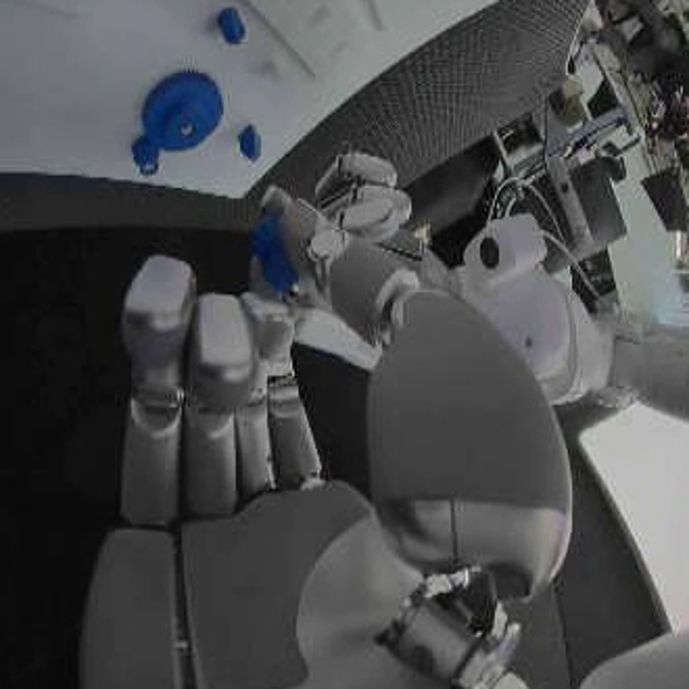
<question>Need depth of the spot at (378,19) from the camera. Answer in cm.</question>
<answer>16.6cm</answer>
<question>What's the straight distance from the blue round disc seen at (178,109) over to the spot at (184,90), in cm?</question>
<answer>1.2cm</answer>
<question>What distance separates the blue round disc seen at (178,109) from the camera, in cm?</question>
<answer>14.4cm</answer>
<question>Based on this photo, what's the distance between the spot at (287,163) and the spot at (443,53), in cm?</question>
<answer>22.1cm</answer>
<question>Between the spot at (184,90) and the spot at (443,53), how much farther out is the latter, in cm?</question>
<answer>10.1cm</answer>
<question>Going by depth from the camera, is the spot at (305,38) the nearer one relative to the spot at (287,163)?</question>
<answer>Yes</answer>
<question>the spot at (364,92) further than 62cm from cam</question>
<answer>No</answer>
